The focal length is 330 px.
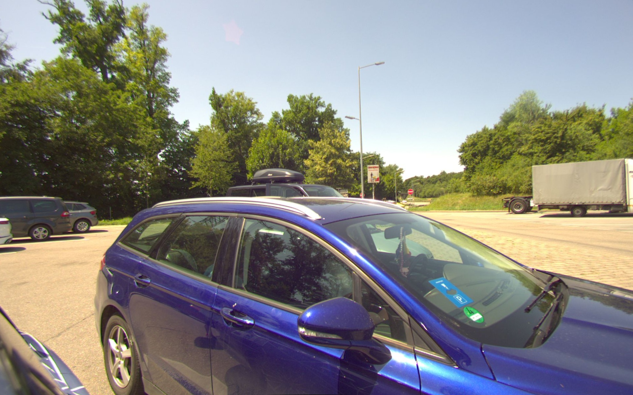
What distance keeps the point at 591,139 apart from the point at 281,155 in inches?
1445

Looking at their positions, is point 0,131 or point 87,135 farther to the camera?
point 87,135

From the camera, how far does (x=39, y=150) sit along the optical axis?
23544 millimetres

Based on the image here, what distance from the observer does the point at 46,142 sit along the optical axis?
75.3ft

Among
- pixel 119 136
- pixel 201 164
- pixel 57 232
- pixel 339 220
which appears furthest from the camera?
pixel 201 164

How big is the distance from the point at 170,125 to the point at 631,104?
50036 mm

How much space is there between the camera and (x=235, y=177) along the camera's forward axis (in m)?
46.0

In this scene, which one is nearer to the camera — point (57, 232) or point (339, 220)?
point (339, 220)

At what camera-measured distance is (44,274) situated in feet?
22.6

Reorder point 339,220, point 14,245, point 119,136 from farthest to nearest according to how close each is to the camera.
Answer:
point 119,136 → point 14,245 → point 339,220

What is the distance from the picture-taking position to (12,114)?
21975 mm

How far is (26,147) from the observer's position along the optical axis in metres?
25.1

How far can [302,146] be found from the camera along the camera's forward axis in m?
69.0

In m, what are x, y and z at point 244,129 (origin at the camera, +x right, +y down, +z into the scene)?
(-10.21, -9.81, 49.78)

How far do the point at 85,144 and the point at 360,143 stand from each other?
24121mm

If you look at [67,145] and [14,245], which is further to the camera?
[67,145]

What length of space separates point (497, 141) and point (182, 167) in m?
40.9

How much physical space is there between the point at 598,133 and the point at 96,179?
5167cm

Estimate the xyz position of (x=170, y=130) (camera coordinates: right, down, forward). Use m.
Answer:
(-15.80, -7.17, 36.91)

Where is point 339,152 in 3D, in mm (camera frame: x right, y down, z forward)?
(2046, -3199, 24478)

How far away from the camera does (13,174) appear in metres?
21.2

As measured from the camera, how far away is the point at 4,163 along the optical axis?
20636 millimetres

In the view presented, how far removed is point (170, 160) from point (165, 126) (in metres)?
3.97
